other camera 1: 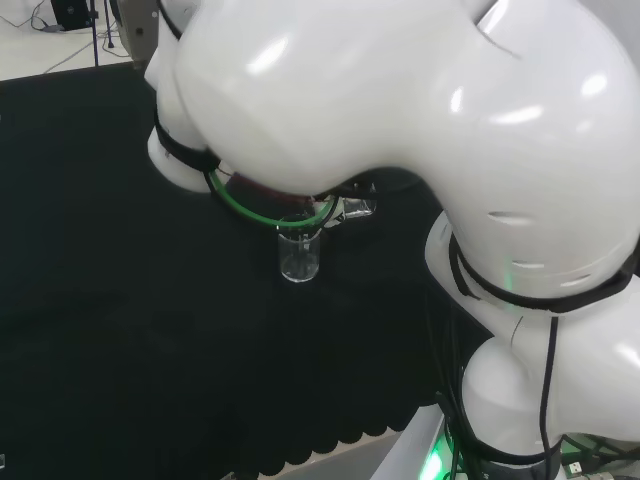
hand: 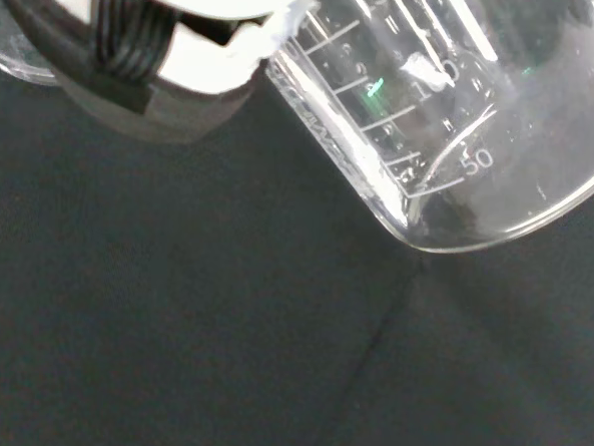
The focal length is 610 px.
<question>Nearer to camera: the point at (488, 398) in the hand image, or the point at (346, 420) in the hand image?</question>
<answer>point at (346, 420) in the hand image</answer>
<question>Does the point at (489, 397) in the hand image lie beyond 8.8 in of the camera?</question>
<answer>Yes.</answer>
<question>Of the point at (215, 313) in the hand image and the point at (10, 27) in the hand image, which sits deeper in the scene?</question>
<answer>point at (215, 313) in the hand image</answer>
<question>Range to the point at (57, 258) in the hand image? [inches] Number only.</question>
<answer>8.7</answer>
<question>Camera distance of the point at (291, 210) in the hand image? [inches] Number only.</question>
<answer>10.9</answer>
